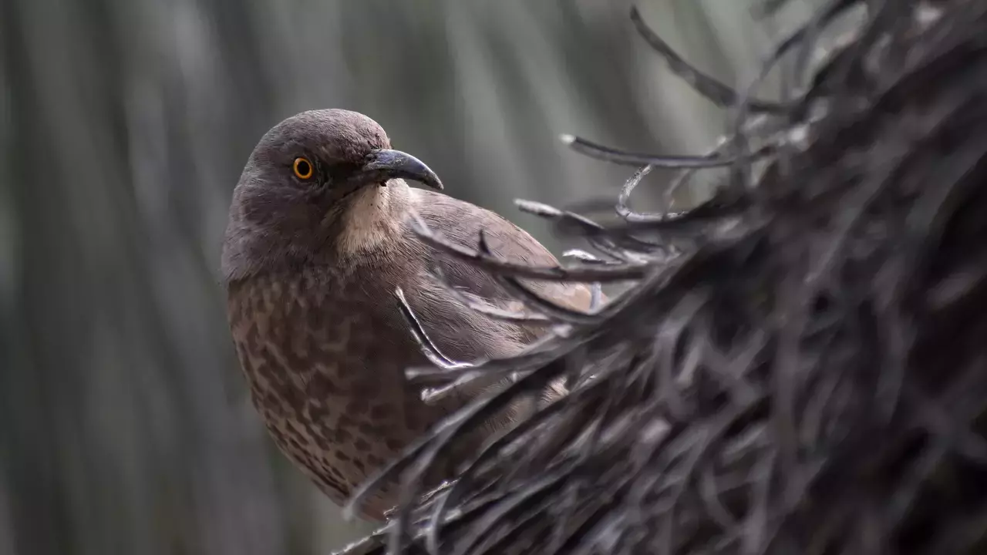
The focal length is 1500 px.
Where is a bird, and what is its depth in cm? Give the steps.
Pixel: (348, 301)
Endpoints: (321, 112), (393, 506)
Apparent size = sqrt((393 - 321)**2 + (506 - 112)**2) = 401 px
True size ~ 10.5 cm
Distance from the camera = focal length * true size / apparent size = 1500 * 10.5 / 401 = 39.3 cm
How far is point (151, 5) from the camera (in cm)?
50.4
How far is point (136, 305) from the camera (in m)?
0.507
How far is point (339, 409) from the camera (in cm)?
38.1
